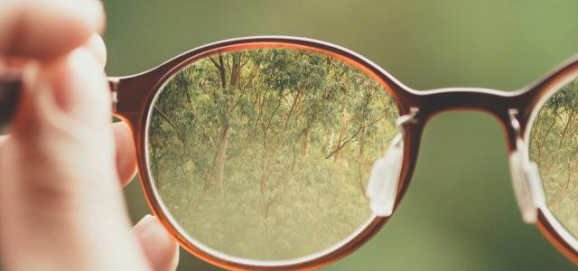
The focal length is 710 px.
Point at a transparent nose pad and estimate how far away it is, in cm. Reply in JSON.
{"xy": [386, 178], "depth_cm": 12.5}
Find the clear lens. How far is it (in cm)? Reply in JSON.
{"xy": [269, 150], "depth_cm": 13.6}
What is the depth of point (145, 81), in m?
0.126
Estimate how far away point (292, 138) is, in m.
0.135
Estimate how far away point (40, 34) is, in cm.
9.6
